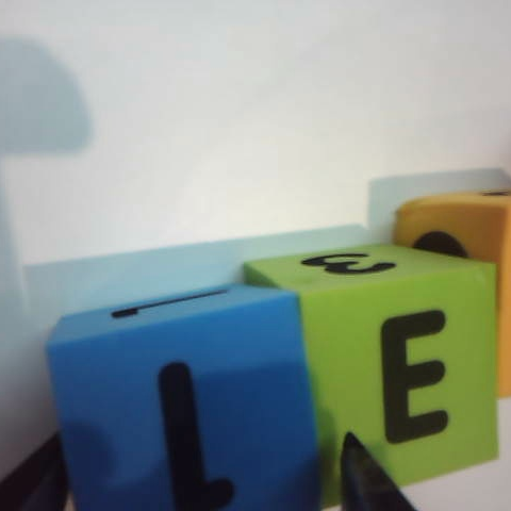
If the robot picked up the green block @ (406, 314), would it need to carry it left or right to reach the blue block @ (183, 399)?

left

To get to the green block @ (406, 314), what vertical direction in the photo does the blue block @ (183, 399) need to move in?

up

